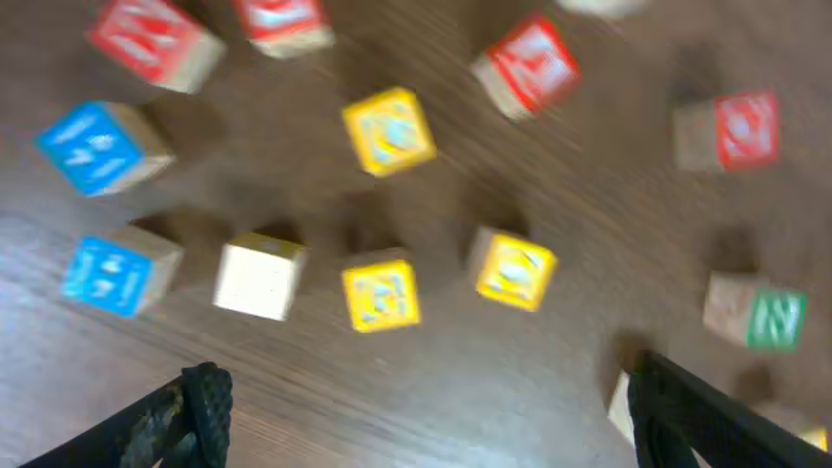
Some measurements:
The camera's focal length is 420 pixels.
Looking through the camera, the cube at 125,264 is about 7.3 in away.
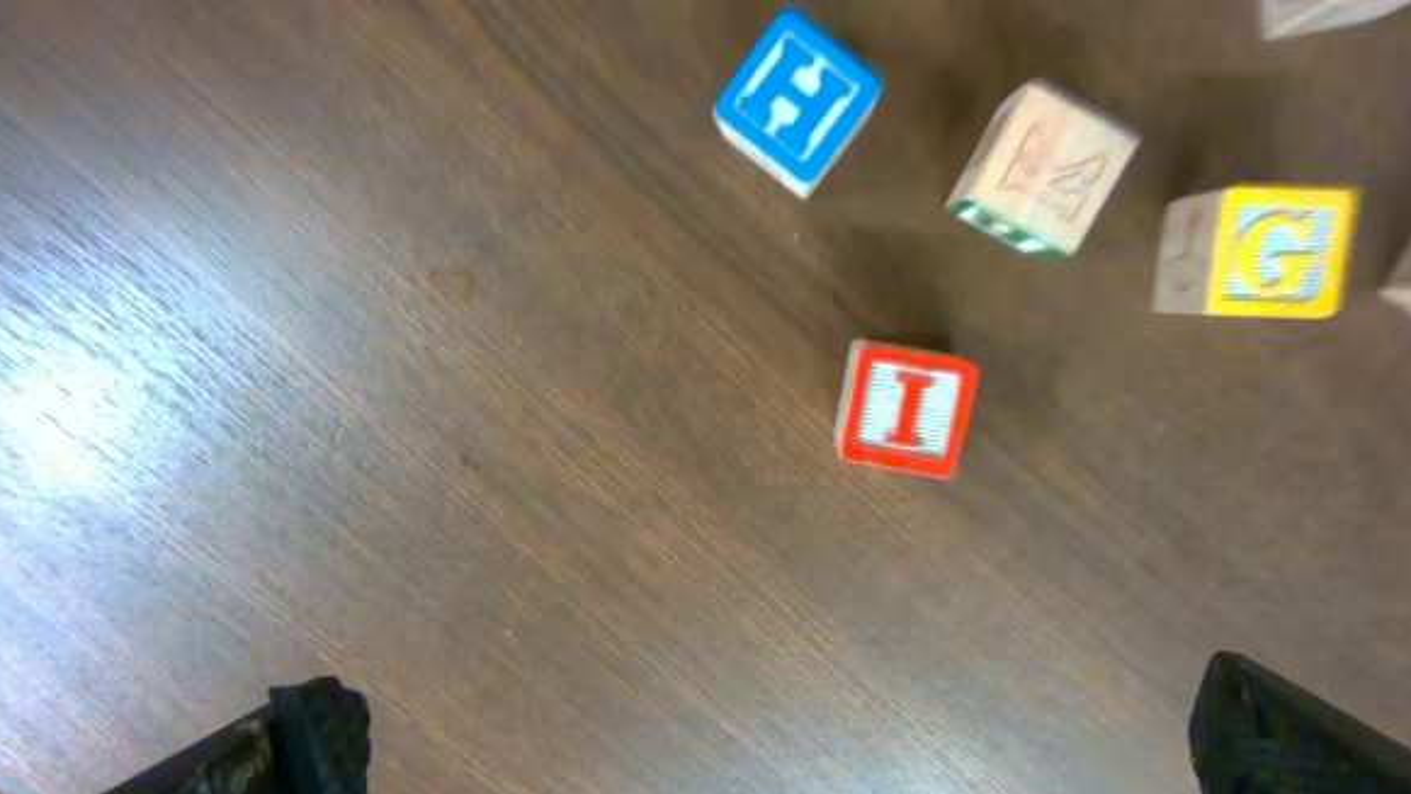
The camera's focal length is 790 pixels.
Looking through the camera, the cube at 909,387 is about 7.8 in away.
